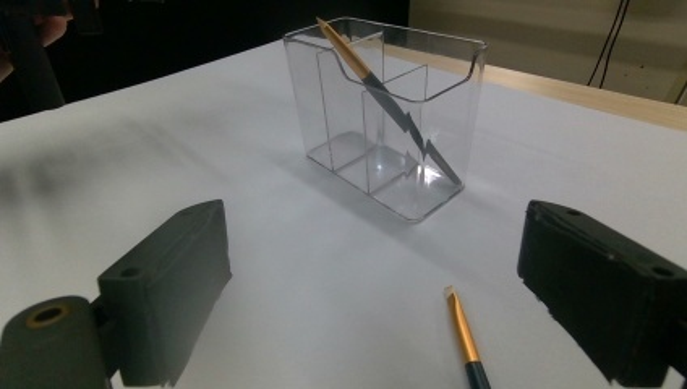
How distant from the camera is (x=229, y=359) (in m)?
0.17

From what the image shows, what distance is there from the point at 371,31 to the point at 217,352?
0.23 metres

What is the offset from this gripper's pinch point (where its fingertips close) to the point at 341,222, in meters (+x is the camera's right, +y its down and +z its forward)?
(-0.010, 0.013, 0.126)

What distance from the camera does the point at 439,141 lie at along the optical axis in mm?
202

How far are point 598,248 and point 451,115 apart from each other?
139 mm

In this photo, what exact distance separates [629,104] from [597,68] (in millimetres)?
1084

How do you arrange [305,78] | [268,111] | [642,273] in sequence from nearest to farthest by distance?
[642,273]
[305,78]
[268,111]

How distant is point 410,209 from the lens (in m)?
0.23

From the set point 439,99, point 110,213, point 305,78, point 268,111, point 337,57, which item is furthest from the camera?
point 268,111

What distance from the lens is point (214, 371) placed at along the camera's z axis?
16.5cm

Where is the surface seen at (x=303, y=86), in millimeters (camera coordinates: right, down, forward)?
(-28, -77, 253)

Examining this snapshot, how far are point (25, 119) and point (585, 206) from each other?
0.61m

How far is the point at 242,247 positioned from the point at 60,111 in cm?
39.7

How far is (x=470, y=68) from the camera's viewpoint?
19.3cm

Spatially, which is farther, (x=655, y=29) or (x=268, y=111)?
(x=655, y=29)

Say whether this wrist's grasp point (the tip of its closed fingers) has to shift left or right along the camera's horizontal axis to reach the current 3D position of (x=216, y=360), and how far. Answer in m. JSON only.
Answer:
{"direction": "left", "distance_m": 0.070}

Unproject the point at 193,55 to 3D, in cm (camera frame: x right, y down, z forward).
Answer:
(-36.3, -33.6, 85.2)

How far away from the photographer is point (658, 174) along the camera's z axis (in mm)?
247

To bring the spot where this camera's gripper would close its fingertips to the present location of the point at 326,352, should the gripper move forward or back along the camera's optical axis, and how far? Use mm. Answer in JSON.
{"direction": "forward", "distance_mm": 56}

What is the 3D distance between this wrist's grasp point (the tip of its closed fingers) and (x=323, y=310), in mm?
94

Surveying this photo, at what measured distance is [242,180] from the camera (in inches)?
11.34

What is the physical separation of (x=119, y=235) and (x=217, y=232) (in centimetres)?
21.9

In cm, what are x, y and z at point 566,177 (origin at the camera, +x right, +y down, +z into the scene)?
(16.1, -1.2, 25.3)

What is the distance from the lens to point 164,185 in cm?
29.3

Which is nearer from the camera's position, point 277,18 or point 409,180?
point 409,180

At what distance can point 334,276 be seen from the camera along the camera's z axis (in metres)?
0.20

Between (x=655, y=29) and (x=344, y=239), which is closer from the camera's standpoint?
(x=344, y=239)
